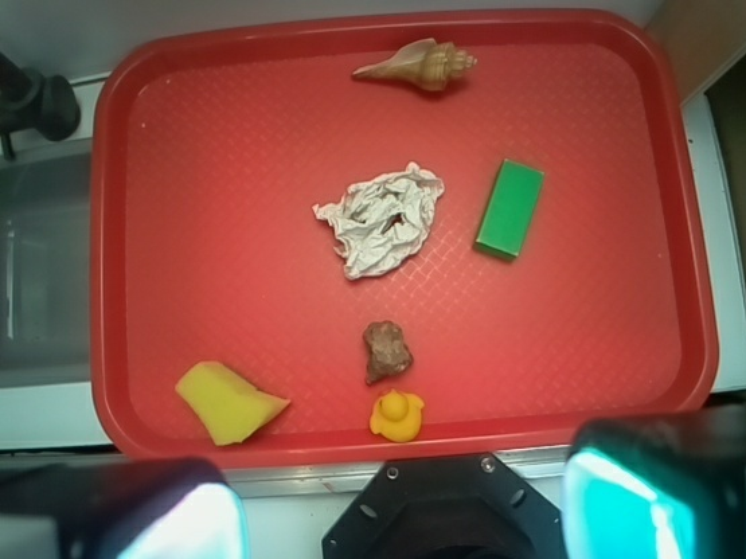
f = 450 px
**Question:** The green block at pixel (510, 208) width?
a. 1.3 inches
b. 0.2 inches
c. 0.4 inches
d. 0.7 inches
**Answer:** a.

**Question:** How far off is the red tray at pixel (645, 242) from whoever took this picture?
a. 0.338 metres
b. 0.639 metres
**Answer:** a.

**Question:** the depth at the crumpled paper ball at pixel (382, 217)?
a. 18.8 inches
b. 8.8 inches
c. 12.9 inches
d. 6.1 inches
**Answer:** c.

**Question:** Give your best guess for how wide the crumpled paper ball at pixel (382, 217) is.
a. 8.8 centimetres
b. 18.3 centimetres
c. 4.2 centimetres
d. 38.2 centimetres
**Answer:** a.

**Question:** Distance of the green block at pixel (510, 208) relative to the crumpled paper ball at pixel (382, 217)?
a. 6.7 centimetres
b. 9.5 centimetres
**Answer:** b.

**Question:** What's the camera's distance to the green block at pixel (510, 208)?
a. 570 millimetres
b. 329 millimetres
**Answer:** b.

